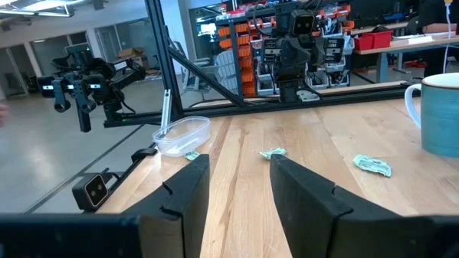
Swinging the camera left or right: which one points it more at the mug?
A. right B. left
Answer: A. right
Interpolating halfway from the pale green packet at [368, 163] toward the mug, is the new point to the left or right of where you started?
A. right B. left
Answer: A. right
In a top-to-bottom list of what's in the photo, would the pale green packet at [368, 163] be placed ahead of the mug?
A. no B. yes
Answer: A. no
